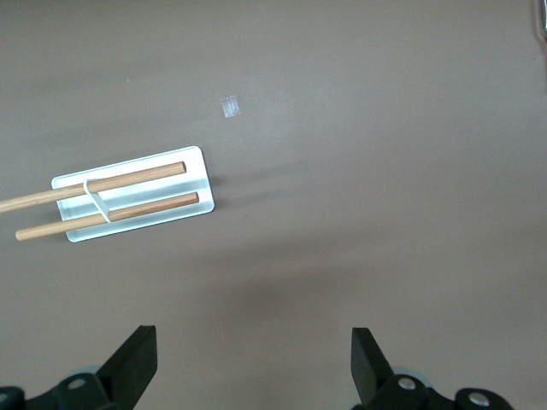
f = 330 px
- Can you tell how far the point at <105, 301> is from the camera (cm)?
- 54.2 centimeters
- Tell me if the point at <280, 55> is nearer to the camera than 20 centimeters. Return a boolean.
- false
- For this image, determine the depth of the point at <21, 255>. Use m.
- 0.531 meters
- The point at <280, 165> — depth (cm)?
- 52.1 centimeters
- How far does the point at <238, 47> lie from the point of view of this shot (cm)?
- 49.9 centimeters
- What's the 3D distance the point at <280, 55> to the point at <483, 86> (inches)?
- 12.6 inches
